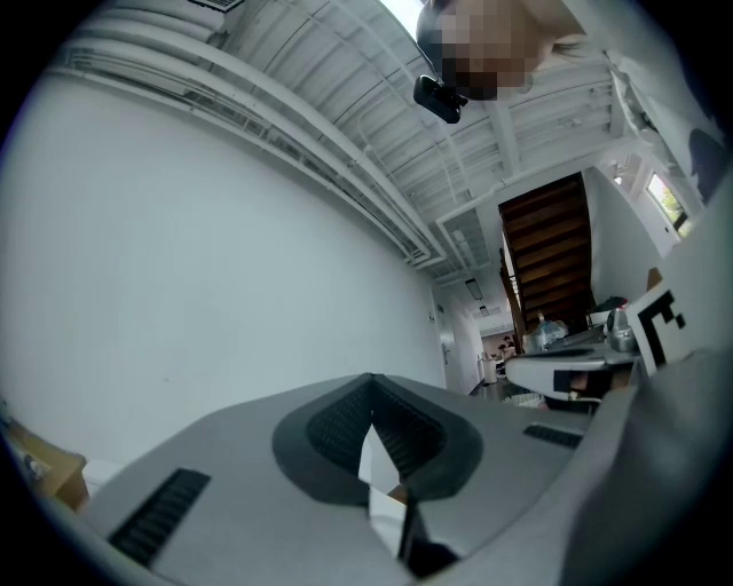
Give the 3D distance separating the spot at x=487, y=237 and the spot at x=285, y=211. 2.45 metres
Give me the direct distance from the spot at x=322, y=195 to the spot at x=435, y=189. 1.21 metres
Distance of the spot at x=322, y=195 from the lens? 1.41 metres
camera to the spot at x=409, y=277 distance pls 2.29 metres
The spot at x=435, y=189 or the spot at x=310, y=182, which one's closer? the spot at x=310, y=182
